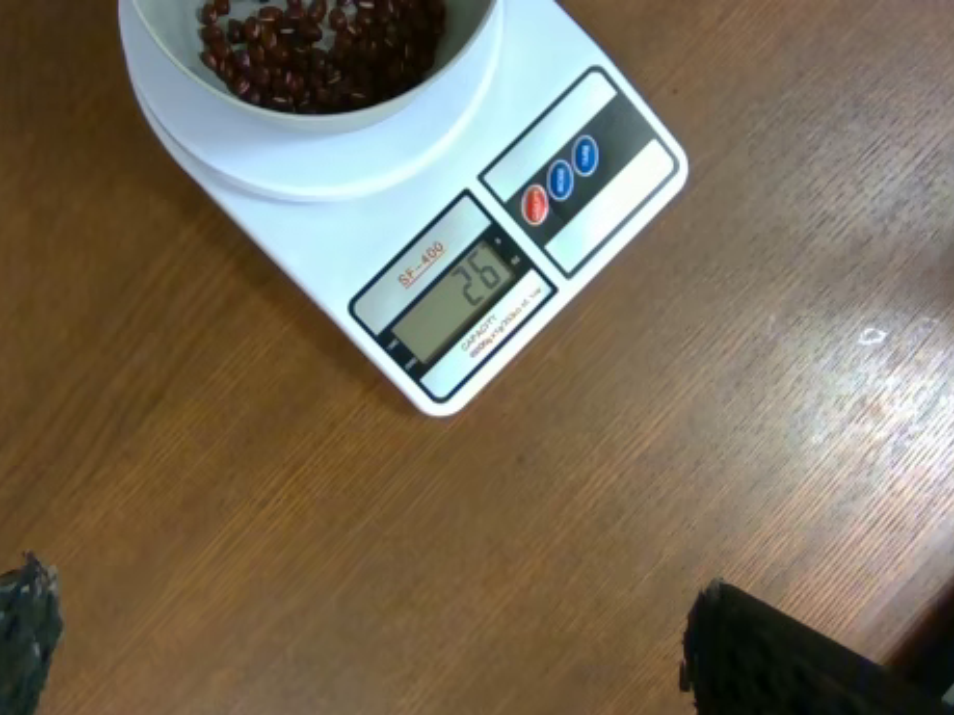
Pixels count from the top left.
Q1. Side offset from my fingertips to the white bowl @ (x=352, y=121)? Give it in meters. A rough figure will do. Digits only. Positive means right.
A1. -0.01

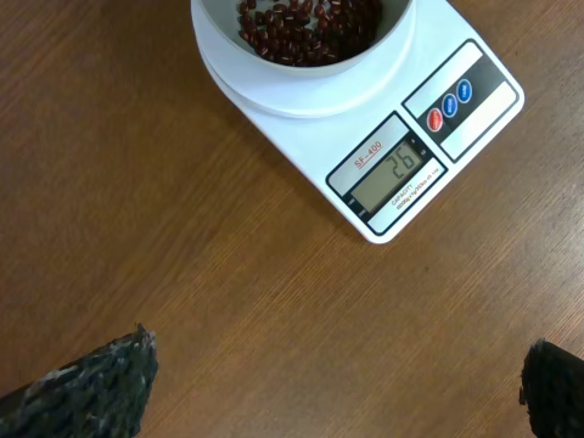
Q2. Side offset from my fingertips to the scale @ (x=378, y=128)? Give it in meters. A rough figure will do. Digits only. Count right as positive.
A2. +0.02

